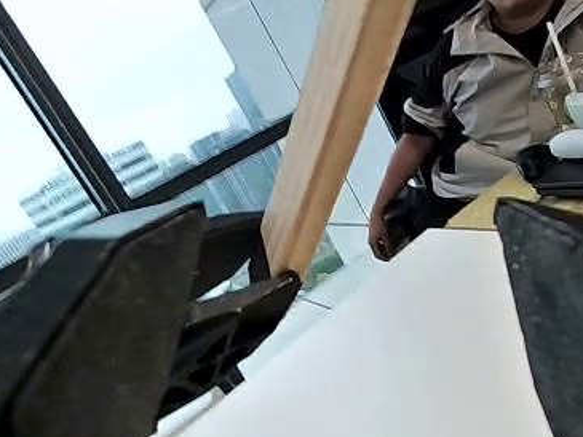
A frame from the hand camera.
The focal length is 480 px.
Operator: Please tell me the depth of the spot at (x=139, y=418) as seen from the camera.
Robot: 7.1 centimeters.
Operator: Less than 30 centimeters from the camera: is that where the spot at (x=325, y=405) is?
Robot: No.
Operator: Please determine how far apart the spot at (x=325, y=405) and the spot at (x=495, y=163) are.
Robot: 77.1 centimeters.
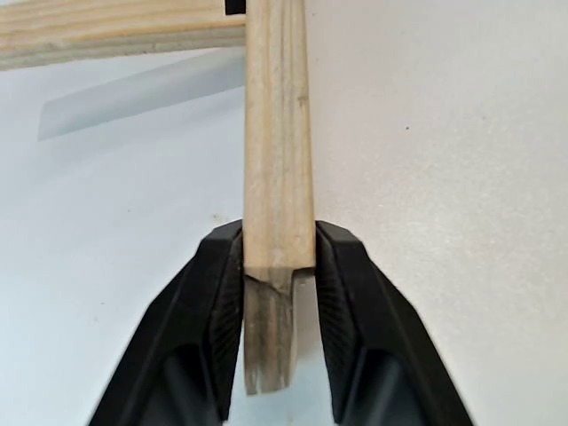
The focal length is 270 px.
Operator: Please tell me the depth of the leg at (x=277, y=151) as seen from the camera.
Robot: 8.9 centimeters.
Operator: Less than 19 centimeters from the camera: is that where the spot at (x=158, y=51) is?
Robot: Yes.
Operator: Please determine how far apart the leg at (x=277, y=151) and the spot at (x=324, y=331) are.
Robot: 5.7 centimeters.
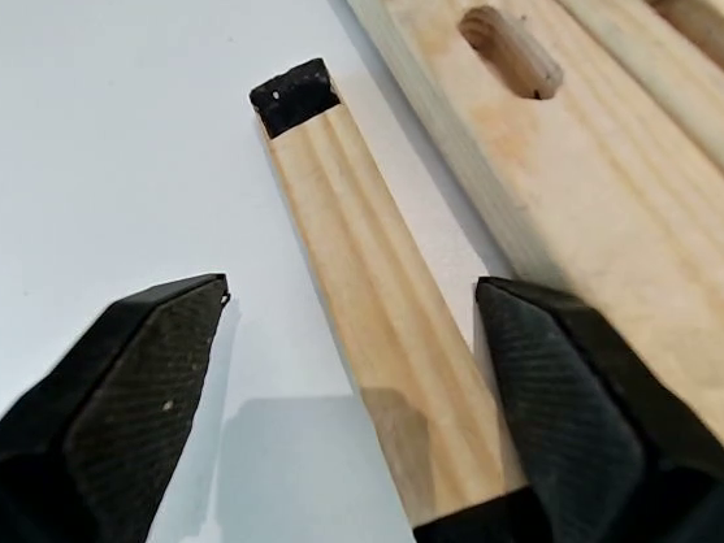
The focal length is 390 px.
Operator: Please tell me the depth of the spot at (x=18, y=289) as seen from the camera.
Robot: 11.2 centimeters.
Operator: Less than 20 centimeters from the camera: is that where the slim wooden bar at (x=355, y=266) is?
Robot: Yes.
Operator: Please determine how far apart the slim wooden bar at (x=355, y=266) and the spot at (x=194, y=516) are.
Robot: 6.6 centimeters.
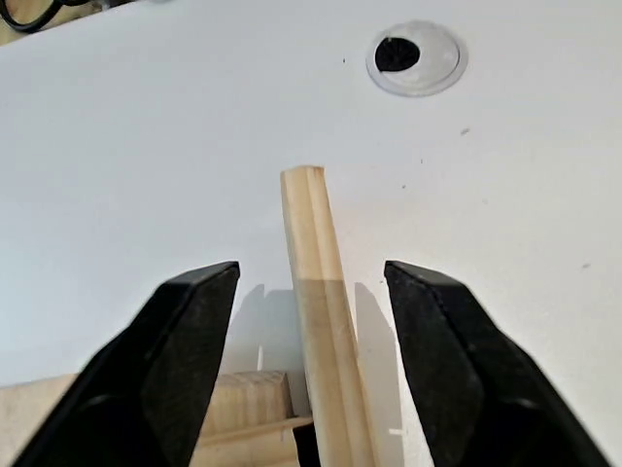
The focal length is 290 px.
Operator: Please tell me the depth of the spot at (x=590, y=177) as seen from the camera.
Robot: 14.4 centimeters.
Operator: Less than 8.8 centimeters from the camera: is that where the spot at (x=200, y=239) is?
Robot: No.
Operator: Please determine how far apart the wooden leg at (x=318, y=244) and the spot at (x=590, y=177) are.
Robot: 14.2 centimeters.
